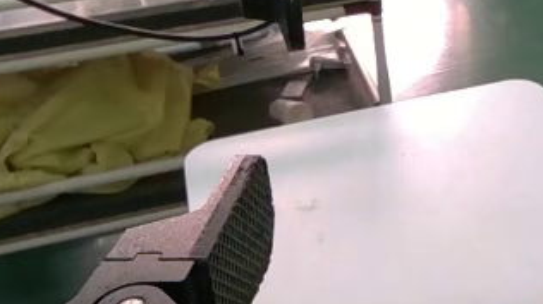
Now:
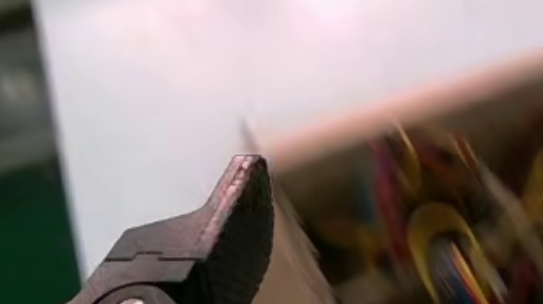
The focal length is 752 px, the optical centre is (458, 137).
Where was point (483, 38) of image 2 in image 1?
out of view
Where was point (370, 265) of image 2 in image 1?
out of view
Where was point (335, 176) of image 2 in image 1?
out of view
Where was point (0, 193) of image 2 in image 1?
out of view
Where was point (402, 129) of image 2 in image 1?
out of view
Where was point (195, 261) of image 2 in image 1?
on the gripper
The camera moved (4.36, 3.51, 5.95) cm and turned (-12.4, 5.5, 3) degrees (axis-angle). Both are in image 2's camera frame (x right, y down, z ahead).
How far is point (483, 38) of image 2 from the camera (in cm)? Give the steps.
Same point in image 1: out of view, so can't triangulate
Depth by eye ≈ 81.2 cm
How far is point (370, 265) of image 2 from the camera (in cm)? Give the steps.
Same point in image 1: out of view, so can't triangulate
Depth by eye ≈ 35.3 cm
